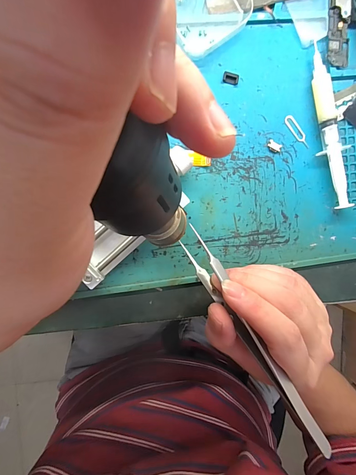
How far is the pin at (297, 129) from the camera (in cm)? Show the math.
Edges: (286, 116), (308, 147)
Physical span ~ 3.3 cm
Span in pixels = sqrt((308 - 286)**2 + (147 - 116)**2) = 38 px
Focal length ~ 270 px
Distance = focal length * physical span / span in pixels = 270 * 3.3 / 38 = 23.4 cm
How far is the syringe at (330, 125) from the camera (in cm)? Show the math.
Edges: (315, 42), (339, 209)
Physical span ~ 14.3 cm
Span in pixels = sqrt((339 - 315)**2 + (209 - 42)**2) = 169 px
Distance = focal length * physical span / span in pixels = 270 * 14.3 / 169 = 22.8 cm
